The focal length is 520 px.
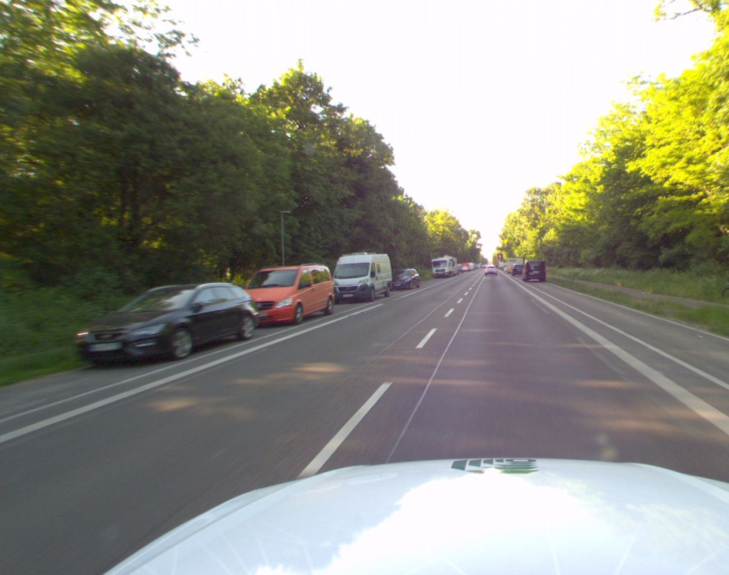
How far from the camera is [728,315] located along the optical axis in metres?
11.0

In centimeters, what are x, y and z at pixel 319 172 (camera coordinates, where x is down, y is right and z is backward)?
(-831, -284, -3916)

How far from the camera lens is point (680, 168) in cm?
2446

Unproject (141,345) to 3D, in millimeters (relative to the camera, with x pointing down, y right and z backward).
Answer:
(1011, -3790, -10608)

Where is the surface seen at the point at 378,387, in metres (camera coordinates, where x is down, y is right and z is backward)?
(1.26, 0.25, -6.81)

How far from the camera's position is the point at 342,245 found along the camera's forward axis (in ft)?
138

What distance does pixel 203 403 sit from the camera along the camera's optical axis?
691 centimetres

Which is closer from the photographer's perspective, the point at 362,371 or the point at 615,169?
the point at 362,371

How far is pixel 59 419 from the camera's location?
7.01 metres

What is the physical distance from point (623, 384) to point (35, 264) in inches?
759

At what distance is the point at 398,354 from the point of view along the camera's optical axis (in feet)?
30.0

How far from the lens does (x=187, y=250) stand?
83.5 feet

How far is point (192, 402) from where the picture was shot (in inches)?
282

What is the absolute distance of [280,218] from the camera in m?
34.6

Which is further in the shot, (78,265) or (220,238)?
(220,238)

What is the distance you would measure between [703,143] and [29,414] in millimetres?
27484

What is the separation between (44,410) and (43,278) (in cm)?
1758

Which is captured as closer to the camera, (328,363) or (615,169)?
(328,363)

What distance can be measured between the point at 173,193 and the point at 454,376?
607 inches

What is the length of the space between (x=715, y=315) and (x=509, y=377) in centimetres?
852

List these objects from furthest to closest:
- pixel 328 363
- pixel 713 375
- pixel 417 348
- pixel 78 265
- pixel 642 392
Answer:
pixel 78 265
pixel 417 348
pixel 328 363
pixel 713 375
pixel 642 392

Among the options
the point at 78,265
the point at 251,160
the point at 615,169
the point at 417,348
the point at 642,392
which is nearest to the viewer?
the point at 642,392

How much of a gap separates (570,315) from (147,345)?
10.6 meters
